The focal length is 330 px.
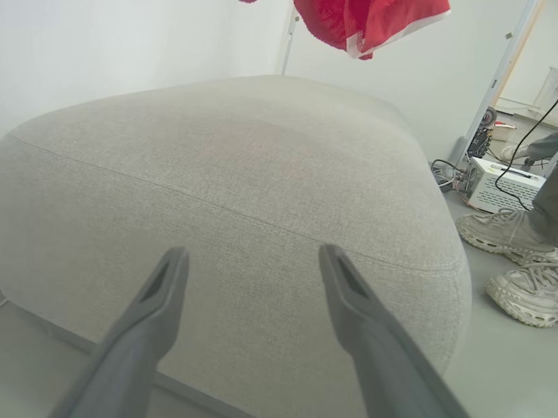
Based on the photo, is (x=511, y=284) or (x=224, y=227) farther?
(x=511, y=284)

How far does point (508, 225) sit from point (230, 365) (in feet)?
3.547

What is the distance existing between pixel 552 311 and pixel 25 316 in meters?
1.107

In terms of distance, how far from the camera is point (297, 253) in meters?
0.277

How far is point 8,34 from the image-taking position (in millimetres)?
438

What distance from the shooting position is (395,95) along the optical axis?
1.596m

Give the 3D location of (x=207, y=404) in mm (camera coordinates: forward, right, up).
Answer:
(381, -86, -242)

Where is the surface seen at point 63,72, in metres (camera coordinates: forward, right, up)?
(0.546, -0.367, 0.235)

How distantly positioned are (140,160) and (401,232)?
0.256m

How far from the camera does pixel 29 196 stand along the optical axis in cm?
32.3

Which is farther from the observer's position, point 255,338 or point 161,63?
point 161,63

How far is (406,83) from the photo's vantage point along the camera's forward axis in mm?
1564

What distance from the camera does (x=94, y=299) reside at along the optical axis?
33.9 cm

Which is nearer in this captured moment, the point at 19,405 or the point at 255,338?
the point at 255,338

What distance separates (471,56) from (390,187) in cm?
143.2

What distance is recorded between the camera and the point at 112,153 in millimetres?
324

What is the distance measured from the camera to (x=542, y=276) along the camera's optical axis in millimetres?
794
